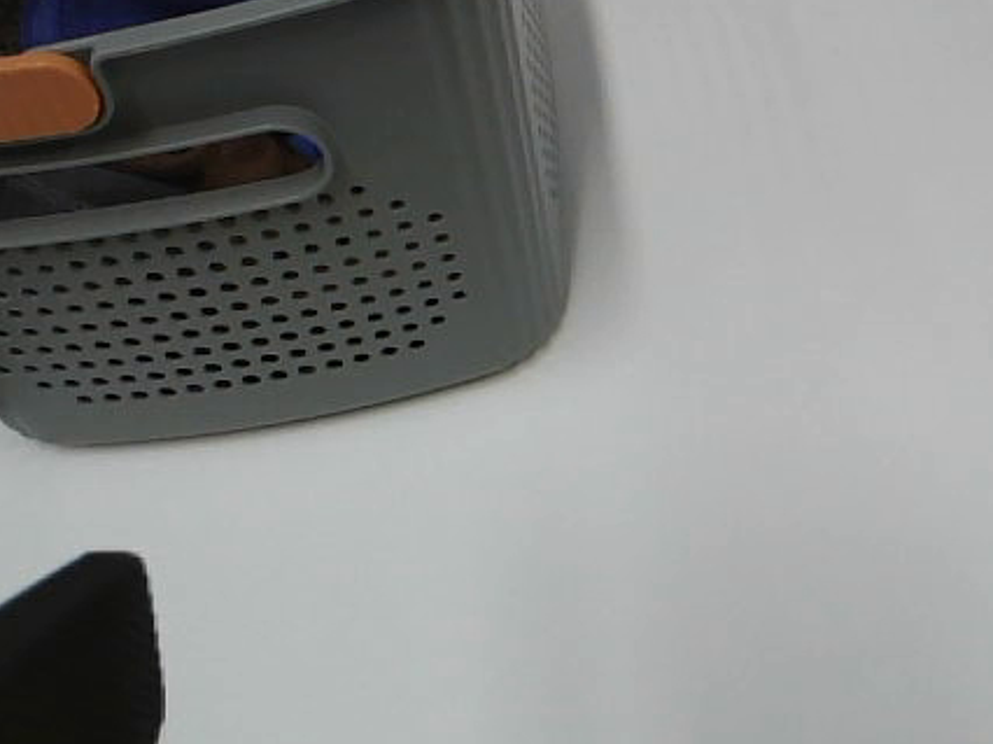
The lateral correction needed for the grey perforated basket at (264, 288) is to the left.
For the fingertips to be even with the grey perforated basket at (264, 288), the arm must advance 26.6 cm.
